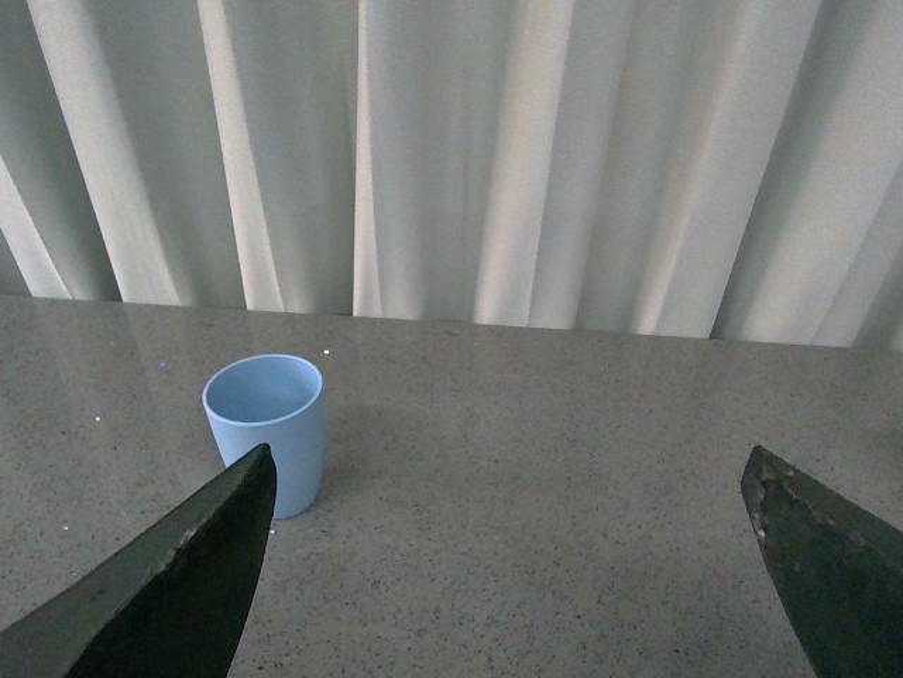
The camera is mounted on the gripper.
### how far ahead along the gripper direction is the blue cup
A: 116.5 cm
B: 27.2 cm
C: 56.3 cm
B: 27.2 cm

